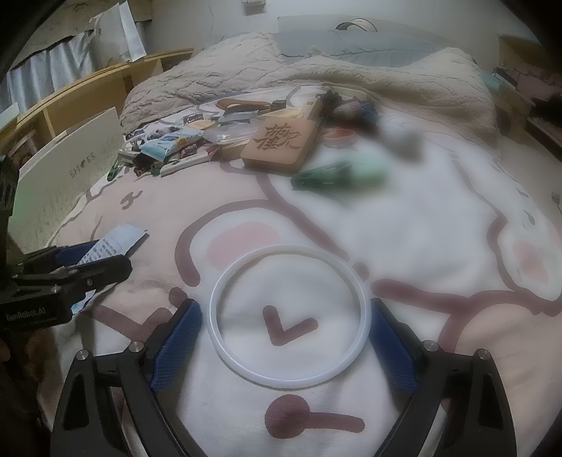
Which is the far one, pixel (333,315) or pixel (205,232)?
Pixel (205,232).
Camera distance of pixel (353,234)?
134 millimeters.
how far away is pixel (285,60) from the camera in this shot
618 millimeters.
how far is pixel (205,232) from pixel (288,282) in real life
74 millimeters.
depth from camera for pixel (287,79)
452 millimeters.
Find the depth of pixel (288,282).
115 millimeters.
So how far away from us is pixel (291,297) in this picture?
108 millimeters.
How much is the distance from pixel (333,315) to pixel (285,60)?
903 millimeters.
